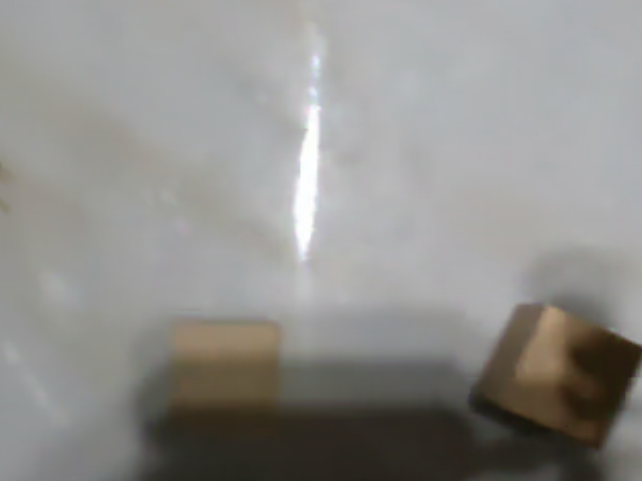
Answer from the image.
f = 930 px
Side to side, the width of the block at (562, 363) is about 4 centimeters.
